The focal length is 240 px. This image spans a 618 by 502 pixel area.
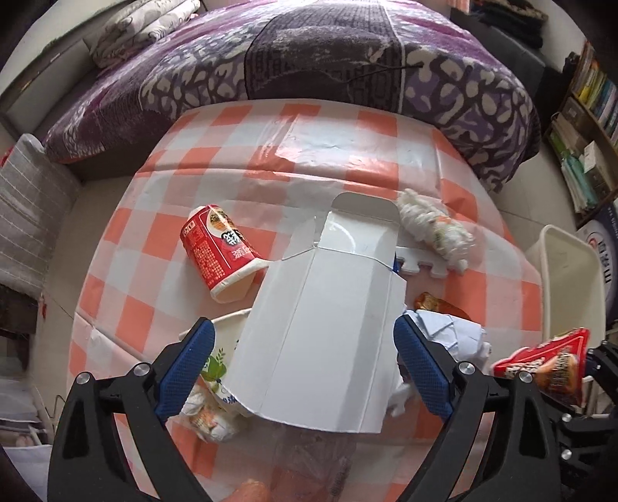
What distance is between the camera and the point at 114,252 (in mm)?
255

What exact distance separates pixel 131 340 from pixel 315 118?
0.369 metres

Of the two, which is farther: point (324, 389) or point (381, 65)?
point (381, 65)

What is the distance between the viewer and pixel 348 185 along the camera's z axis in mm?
236

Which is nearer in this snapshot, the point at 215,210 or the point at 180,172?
the point at 215,210

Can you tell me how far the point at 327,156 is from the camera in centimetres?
25.5

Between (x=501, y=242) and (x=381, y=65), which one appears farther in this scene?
(x=381, y=65)

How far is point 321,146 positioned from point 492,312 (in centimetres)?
26.6

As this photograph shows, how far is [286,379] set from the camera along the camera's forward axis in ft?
0.367

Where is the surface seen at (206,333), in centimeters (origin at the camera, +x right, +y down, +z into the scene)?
(-4.5, 3.6, 10.0)

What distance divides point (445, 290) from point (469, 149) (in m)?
0.308

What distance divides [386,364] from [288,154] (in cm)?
23.9

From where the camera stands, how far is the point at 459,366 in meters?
0.066

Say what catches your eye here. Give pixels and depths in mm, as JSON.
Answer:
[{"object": "white wad", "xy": [432, 224], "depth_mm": 183}, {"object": "flattened white carton", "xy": [320, 328], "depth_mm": 126}]

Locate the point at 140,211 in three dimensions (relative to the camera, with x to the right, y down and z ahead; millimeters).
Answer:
(-229, -62, 271)

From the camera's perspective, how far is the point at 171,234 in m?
0.250

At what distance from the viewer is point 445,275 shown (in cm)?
18.6

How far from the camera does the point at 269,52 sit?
11.12 inches
